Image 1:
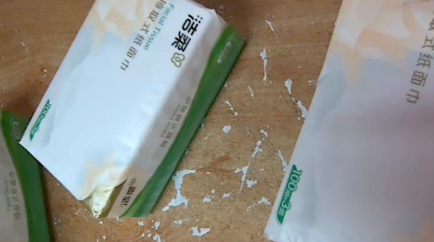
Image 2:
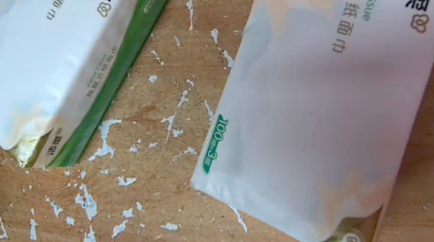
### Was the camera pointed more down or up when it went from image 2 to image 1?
Up.

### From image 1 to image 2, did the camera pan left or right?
Right.

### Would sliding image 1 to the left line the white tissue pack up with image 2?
Yes.

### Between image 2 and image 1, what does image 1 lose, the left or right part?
Right.

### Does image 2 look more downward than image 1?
Yes.

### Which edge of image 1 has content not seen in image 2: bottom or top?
Top.

